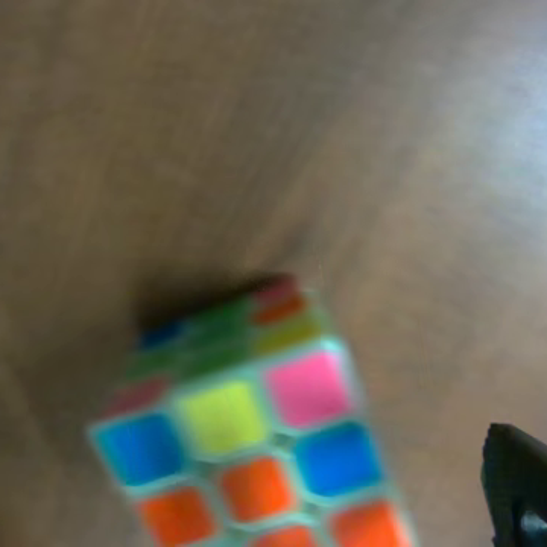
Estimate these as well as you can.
From fingertips to the colour cube, what's the distance? Measure in metres. Number only.

0.010

